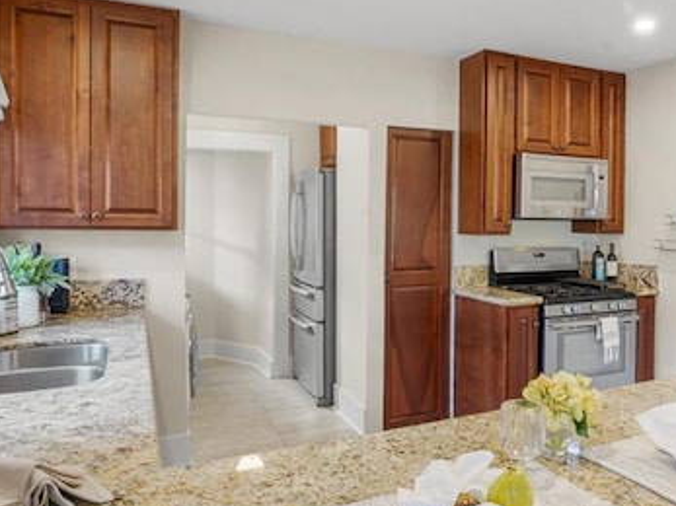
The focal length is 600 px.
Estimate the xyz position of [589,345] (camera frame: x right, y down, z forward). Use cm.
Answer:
(158, 59, 360)

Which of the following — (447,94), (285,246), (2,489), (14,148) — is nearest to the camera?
(2,489)

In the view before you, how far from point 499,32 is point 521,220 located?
138 cm

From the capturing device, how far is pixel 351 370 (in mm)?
4352

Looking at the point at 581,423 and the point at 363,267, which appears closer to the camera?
the point at 581,423

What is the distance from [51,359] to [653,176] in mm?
3631

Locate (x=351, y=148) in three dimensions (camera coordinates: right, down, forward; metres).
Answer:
(0.12, -0.73, 4.25)

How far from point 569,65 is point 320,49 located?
5.57 feet

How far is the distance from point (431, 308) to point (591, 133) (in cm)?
168

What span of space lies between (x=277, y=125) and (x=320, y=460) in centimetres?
443

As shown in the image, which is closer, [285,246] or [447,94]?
[447,94]

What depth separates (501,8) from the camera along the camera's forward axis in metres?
3.01

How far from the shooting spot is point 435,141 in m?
4.10

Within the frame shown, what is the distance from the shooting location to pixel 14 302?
116 inches

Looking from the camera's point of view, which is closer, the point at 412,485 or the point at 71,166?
the point at 412,485

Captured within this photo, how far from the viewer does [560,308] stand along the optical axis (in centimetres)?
354

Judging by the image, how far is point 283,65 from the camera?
3744 mm

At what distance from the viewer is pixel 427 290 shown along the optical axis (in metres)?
4.12

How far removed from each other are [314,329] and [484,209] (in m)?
1.73

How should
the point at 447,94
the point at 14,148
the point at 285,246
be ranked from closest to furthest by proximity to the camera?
1. the point at 14,148
2. the point at 447,94
3. the point at 285,246

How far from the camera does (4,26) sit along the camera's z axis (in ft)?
10.4

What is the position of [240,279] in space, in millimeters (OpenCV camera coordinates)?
(-906, 253, 6251)

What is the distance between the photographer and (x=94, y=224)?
3341 millimetres
